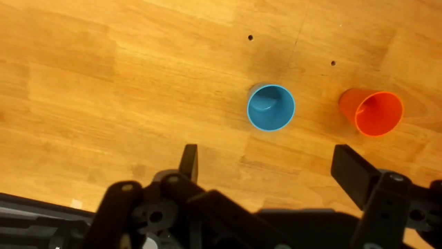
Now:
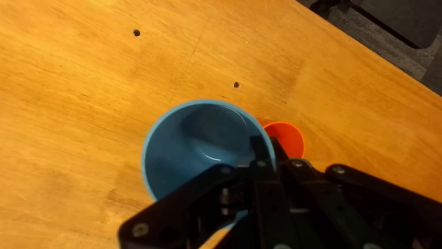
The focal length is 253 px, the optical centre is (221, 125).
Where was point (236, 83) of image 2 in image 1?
[333, 61]
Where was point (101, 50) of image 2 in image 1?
[226, 56]
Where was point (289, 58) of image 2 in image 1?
[381, 31]
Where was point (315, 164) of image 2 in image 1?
[410, 120]
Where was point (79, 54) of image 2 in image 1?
[212, 62]
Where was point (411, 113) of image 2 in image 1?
out of view
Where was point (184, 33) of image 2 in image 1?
[286, 30]
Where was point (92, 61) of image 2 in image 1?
[221, 65]
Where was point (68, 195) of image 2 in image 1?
[214, 162]
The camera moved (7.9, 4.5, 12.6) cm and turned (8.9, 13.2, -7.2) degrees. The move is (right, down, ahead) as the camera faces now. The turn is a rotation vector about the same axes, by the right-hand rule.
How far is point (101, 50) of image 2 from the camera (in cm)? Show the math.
In image 1: (226, 56)
Lens distortion: small
Without the rotation = (226, 56) rotated by (-8.9, -13.2, 7.2) degrees = (174, 93)
Shift in x = 174 - 101 = 73 px
Pixels from centre = 174 - 221 = -47 px
Depth = (focal length * move right - pixels from centre * move ahead) / shift = (253 * 7.9 - (-47) * 12.6) / 73 = (1998.7 - (-592.2)) / 73 = 2590.9 / 73 = 35.5 cm
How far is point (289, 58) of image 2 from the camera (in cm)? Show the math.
In image 1: (381, 31)
Lens distortion: small
Without the rotation = (381, 31) rotated by (-8.9, -13.2, 7.2) degrees = (311, 95)
Shift in y = 95 - 58 = 37 px
Pixels from centre = 95 - 125 = -30 px
Depth = (focal length * move down - pixels from centre * move ahead) / shift = (253 * 4.5 - (-30) * 12.6) / 37 = (1138.5 - (-378)) / 37 = 1516.5 / 37 = 41.0 cm
